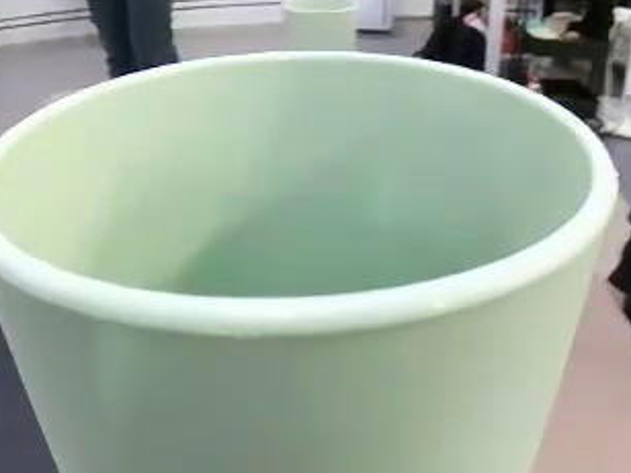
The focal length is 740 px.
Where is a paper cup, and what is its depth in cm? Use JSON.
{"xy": [318, 19], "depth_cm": 77.9}
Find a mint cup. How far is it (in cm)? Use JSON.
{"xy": [392, 228], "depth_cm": 12.1}
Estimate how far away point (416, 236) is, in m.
0.119
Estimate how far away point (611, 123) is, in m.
2.872
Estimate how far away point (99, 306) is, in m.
0.062
